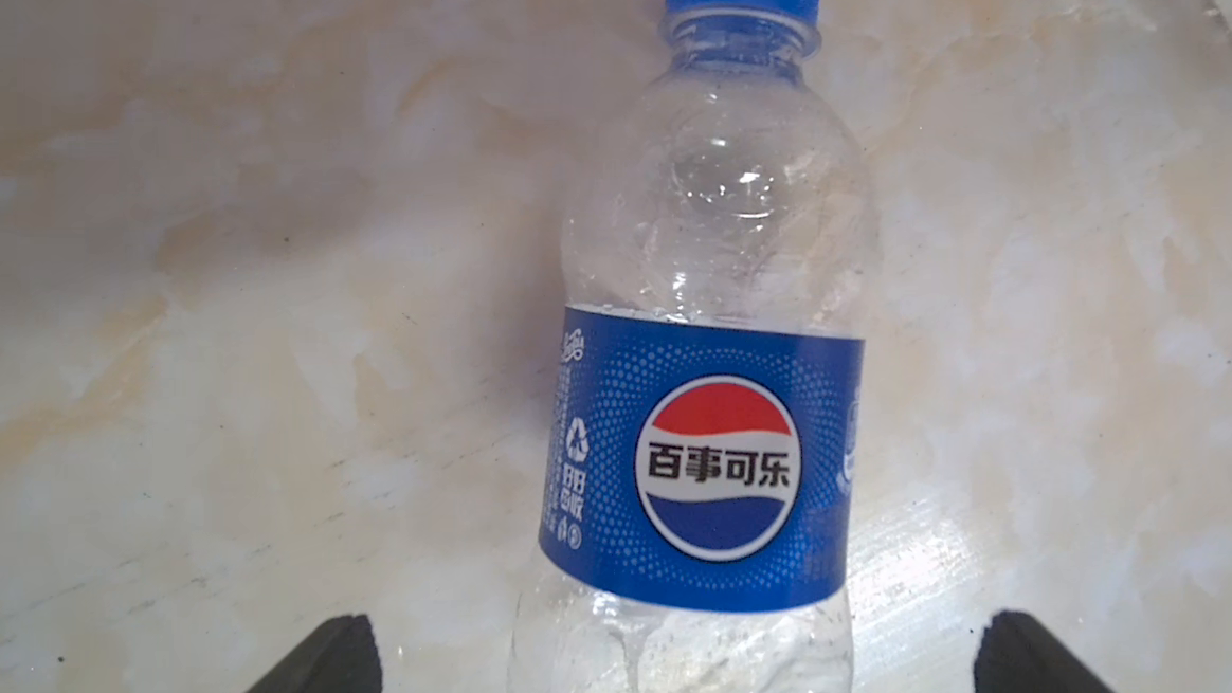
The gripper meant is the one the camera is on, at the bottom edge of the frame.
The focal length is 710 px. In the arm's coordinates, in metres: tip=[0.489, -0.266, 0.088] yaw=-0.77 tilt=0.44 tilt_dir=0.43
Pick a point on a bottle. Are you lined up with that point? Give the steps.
Bottle: pixel (727, 456)
Going straight down, the gripper lands at: (644, 590)
Gap right in the image ≈ 0.013 m
Gap up in the image ≈ 0.020 m
Image right, in the arm's axes = (cos(yaw), sin(yaw)) = (cos(-0.77), sin(-0.77)) = (0.718, -0.696)
Image up, in the arm's axes = (-sin(yaw), cos(yaw)) = (0.696, 0.718)
Move = gap right × image right + gap up × image up = 0.013 × (0.718, -0.696) + 0.020 × (0.696, 0.718) = (0.023, 0.005) m
New position = tip + move = (0.489, -0.266) + (0.023, 0.005) = (0.512, -0.261) m
Distance to move = √(0.023² + 0.005²) = 0.024 m
Lined up (within 0.02 m)? 0.024 ≥ 0.02, so no
